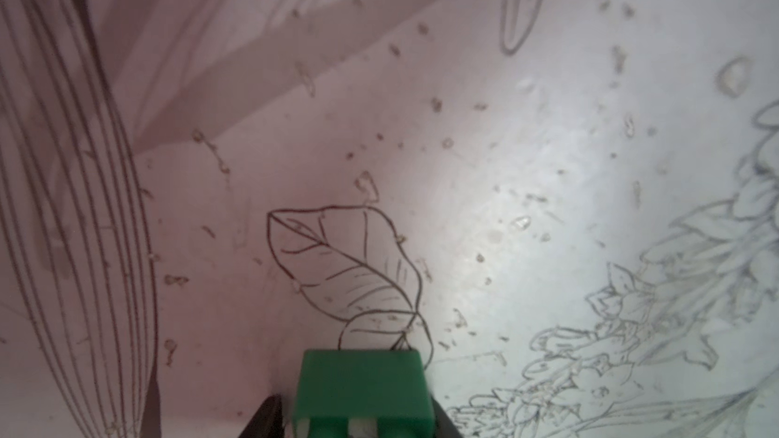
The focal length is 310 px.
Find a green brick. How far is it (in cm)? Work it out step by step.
Location: (364, 385)
Endpoints: (294, 437), (433, 437)
Apparent size = 433 - 294 = 139 px
Real size ~ 3.3 cm
Distance from the camera = focal length * real size / apparent size = 310 * 3.3 / 139 = 7.4 cm
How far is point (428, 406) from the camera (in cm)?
7.5
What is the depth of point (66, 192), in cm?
7.0
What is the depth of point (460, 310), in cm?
8.0
